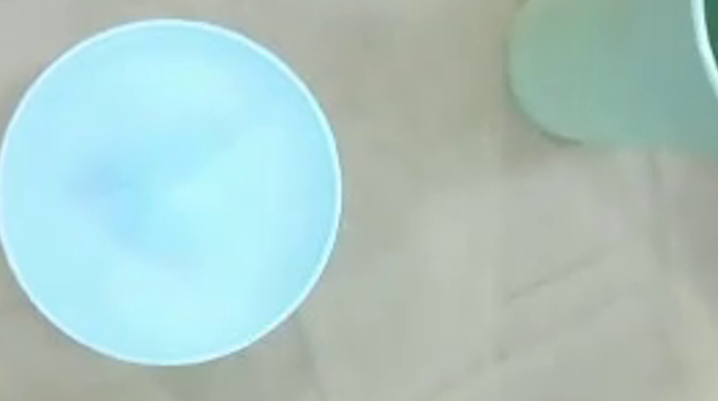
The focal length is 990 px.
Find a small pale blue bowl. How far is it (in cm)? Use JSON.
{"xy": [165, 189], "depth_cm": 35.1}
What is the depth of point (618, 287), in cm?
41.1
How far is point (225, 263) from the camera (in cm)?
34.9
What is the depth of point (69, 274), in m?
0.324
